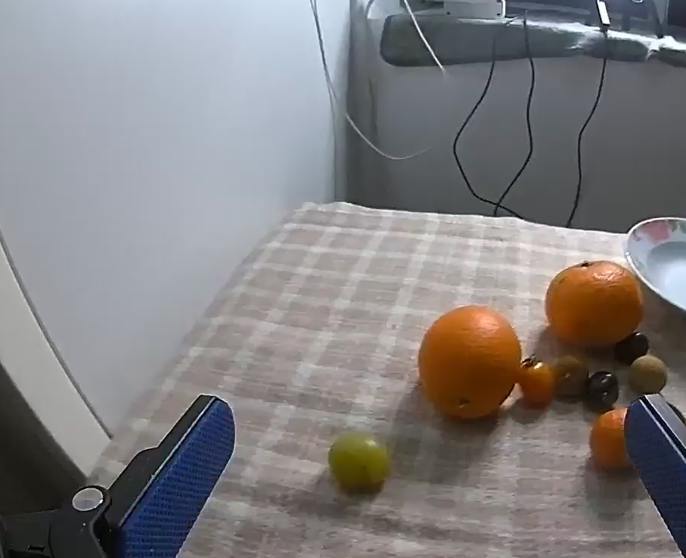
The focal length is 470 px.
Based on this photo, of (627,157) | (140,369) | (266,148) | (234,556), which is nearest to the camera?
(234,556)

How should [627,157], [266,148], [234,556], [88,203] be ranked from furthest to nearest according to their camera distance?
[627,157] → [266,148] → [88,203] → [234,556]

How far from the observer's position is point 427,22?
0.63m

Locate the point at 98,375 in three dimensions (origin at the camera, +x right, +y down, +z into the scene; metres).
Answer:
(-0.180, 0.069, 0.301)

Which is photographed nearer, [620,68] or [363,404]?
[363,404]

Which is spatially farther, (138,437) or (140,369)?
(140,369)

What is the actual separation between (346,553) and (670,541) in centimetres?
17.6

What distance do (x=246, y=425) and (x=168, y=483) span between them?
220 millimetres

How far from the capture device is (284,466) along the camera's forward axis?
0.26 metres

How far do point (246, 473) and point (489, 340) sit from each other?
0.17 metres

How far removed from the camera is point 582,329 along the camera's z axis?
28.9cm

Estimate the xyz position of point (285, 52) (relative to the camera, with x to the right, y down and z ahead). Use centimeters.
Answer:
(-7.6, -26.2, 50.1)

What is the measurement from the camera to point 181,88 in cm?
34.9

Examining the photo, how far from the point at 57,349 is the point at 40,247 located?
6.5 centimetres

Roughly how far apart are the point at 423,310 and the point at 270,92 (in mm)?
298

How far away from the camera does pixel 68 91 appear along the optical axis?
24.2cm

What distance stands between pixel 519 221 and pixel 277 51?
0.33 m

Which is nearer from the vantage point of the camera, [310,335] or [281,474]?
[281,474]

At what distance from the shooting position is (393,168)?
779mm

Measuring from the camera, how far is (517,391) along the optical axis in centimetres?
28.9

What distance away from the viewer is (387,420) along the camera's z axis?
0.28 m

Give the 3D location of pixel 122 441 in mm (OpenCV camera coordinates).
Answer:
(-159, 112, 290)

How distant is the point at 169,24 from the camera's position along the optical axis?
31.5cm
